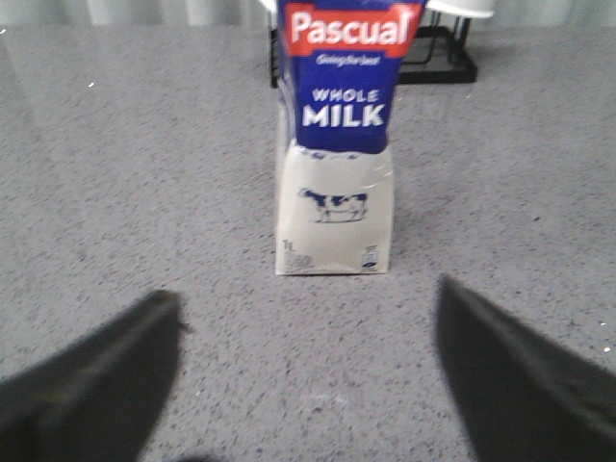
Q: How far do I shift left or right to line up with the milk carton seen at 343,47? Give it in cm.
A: It comes to 1.7 cm right.
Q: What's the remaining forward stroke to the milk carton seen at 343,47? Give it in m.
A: Approx. 0.116 m.
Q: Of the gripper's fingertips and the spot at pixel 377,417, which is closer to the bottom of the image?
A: The spot at pixel 377,417 is closer to the bottom edge than the gripper's fingertips.
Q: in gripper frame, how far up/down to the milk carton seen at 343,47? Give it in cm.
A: The gripper should go 6.6 cm up.
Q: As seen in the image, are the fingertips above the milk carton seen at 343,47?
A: No.
